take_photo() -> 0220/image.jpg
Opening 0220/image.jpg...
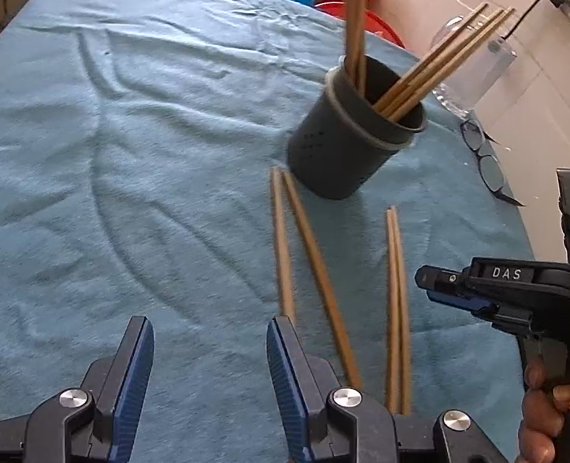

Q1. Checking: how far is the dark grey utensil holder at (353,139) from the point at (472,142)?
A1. 13.9 inches.

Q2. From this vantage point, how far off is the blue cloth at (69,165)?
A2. 9.0 inches.

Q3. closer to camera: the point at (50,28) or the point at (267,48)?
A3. The point at (50,28).

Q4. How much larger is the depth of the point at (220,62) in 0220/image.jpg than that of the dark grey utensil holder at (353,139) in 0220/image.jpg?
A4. 3.7 inches.

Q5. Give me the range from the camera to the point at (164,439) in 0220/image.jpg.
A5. 6.9 inches.

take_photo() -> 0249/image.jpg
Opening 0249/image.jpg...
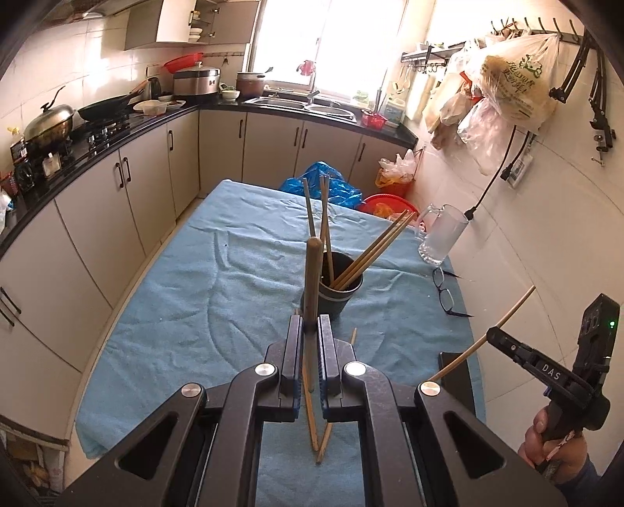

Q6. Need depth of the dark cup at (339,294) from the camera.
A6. 13.4 inches.

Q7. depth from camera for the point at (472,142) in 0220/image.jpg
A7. 20.1 inches.

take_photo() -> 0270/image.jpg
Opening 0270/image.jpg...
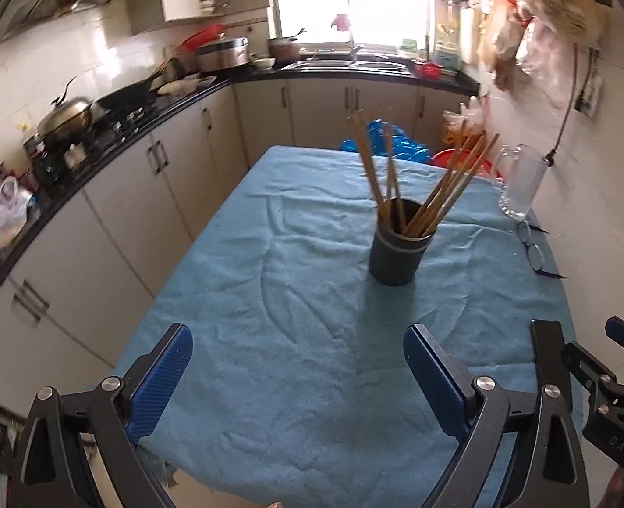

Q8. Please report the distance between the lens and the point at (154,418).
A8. 2.8 inches.

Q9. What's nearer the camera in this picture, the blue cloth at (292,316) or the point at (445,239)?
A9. The blue cloth at (292,316).

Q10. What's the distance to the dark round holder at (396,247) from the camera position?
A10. 12.6 inches.

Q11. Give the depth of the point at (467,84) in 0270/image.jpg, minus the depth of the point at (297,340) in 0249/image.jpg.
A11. 40.1 inches.

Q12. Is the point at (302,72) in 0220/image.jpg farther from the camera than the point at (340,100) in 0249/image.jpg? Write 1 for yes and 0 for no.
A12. 0

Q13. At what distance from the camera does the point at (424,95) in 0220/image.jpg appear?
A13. 10.7 inches.

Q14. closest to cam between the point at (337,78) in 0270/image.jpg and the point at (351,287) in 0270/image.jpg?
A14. The point at (351,287) in 0270/image.jpg.

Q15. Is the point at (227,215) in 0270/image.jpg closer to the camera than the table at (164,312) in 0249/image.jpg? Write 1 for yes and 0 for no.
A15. 0

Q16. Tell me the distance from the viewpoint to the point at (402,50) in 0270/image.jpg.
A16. 55.2 inches.

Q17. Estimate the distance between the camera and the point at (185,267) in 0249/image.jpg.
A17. 16.4 inches.

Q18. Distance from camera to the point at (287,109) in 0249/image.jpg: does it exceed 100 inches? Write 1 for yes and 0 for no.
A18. 0

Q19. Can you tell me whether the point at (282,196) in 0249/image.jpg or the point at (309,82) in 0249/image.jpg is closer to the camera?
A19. The point at (282,196) in 0249/image.jpg.

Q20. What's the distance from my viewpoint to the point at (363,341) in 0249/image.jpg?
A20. 15.6 inches.

